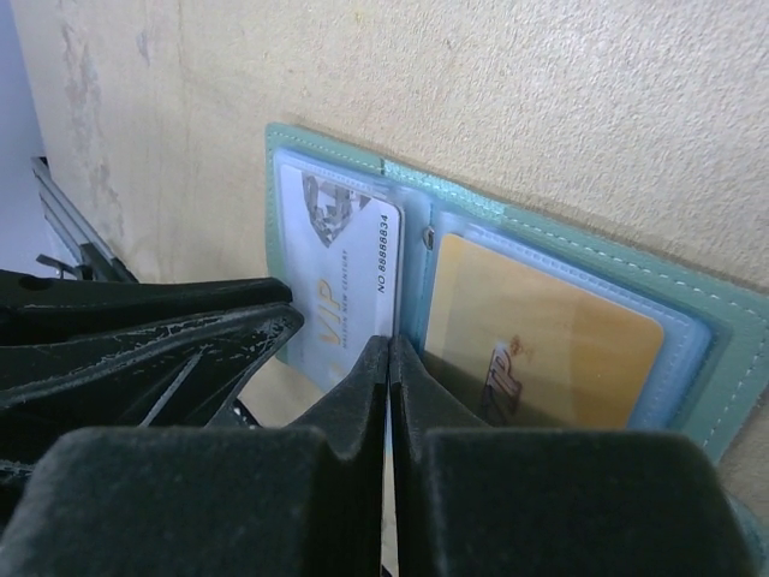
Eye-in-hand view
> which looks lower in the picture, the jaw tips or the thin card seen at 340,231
The jaw tips
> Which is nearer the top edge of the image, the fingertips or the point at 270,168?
The point at 270,168
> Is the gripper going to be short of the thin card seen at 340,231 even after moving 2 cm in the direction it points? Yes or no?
Yes
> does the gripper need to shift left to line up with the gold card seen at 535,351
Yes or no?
No
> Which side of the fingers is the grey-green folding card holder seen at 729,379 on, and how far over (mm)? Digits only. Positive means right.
65
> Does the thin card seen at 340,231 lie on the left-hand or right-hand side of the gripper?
left
